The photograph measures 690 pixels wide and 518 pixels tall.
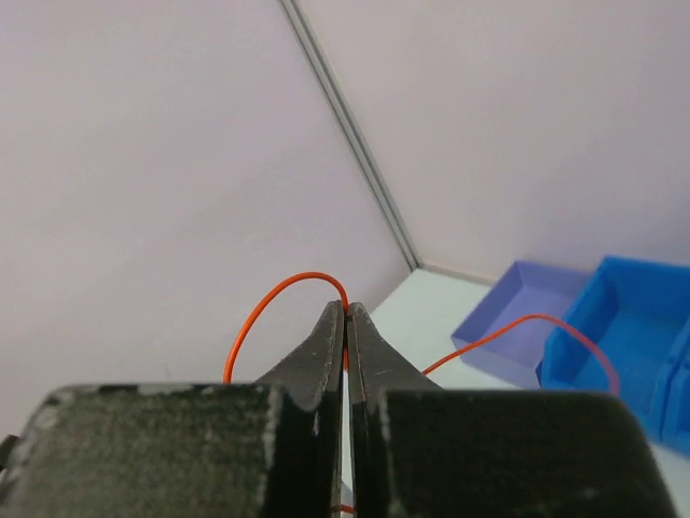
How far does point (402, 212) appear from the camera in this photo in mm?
1033

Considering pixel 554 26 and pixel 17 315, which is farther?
pixel 17 315

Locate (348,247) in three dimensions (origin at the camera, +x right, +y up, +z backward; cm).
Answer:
(-0.3, 3.4, -101.8)

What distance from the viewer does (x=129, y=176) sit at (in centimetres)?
72.3

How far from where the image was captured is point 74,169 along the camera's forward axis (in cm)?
67.6

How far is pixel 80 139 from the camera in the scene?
0.67 m

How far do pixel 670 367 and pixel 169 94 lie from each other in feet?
2.79

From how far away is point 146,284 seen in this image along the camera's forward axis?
76.8 centimetres

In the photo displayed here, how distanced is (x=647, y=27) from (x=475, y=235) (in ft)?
1.59

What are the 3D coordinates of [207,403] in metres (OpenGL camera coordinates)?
(-0.012, -0.011, -0.034)

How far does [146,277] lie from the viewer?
0.77 m

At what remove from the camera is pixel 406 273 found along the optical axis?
1140 mm

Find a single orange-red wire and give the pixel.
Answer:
(311, 275)

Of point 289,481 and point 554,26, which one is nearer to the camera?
point 289,481

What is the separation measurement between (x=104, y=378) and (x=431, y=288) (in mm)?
701

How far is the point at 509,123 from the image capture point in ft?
2.15

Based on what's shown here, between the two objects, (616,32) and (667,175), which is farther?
(667,175)

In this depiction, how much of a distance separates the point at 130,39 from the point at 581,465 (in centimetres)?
85.0
